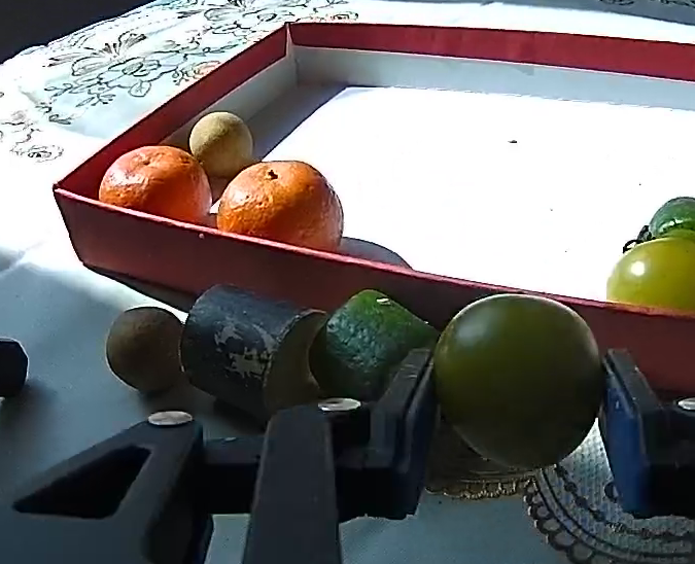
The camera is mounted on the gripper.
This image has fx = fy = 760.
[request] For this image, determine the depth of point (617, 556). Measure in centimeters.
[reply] 16.6 cm
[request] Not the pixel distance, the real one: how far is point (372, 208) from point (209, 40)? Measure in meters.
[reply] 0.264 m
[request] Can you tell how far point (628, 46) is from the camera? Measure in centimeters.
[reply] 33.0 cm
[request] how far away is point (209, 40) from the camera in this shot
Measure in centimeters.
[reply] 50.5 cm
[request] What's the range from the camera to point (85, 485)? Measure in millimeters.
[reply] 85 mm
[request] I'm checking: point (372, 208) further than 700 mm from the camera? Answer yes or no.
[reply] no
